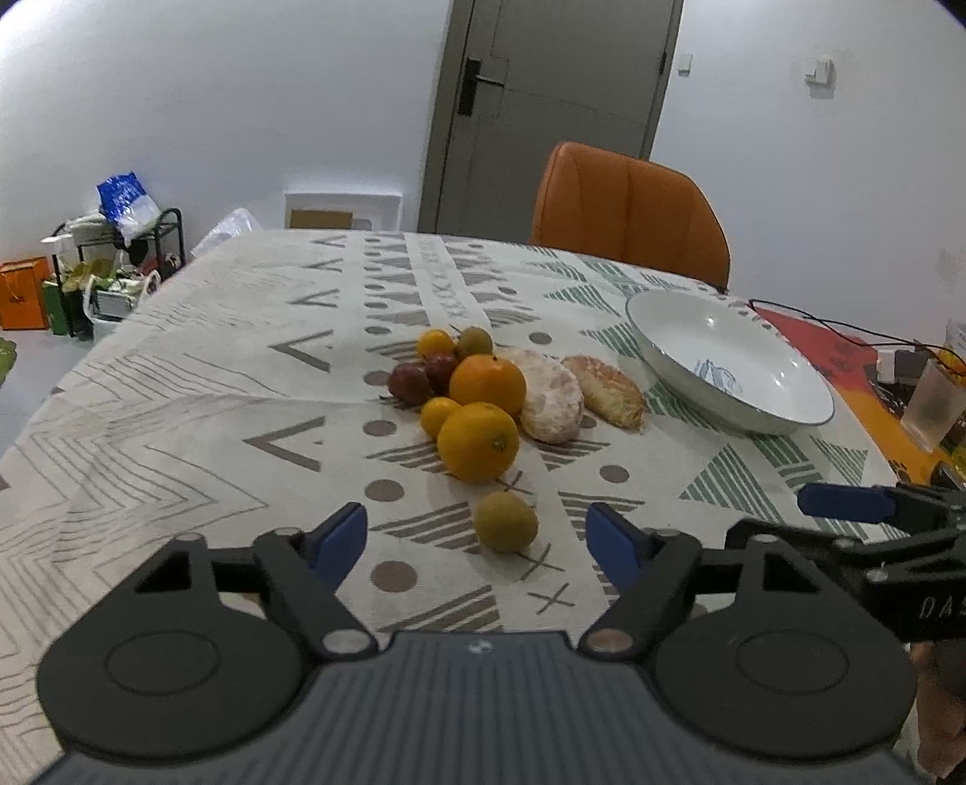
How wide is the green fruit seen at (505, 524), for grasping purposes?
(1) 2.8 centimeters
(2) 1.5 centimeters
1
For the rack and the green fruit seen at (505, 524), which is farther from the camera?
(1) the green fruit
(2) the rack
2
